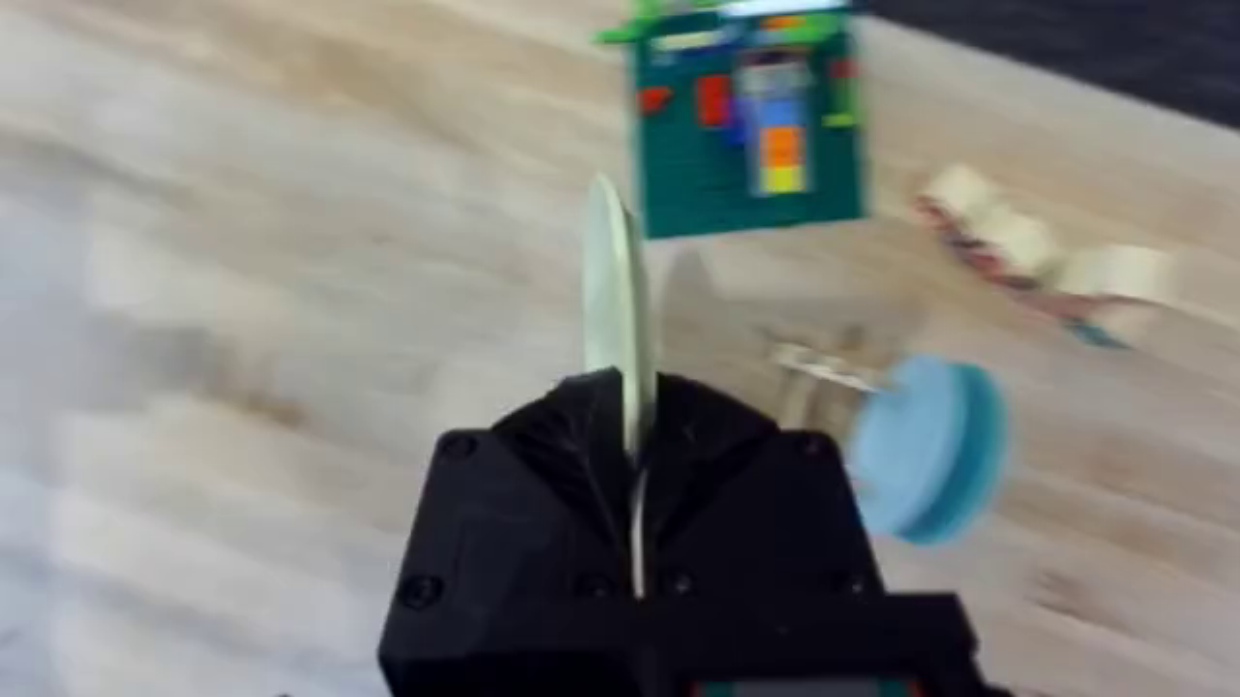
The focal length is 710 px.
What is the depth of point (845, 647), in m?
0.10
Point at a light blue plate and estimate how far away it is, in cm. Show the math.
Location: (965, 494)
Edge pixels: (936, 542), (991, 381)
Size in the image = √((991 − 936)² + (542 − 381)²) = 170 px
Physical size ≈ 9.5 cm
Depth = focal length × physical size ÷ size in the image = 710 × 9.5 ÷ 170 = 39.7 cm
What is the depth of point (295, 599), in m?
0.49
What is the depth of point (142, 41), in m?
0.52
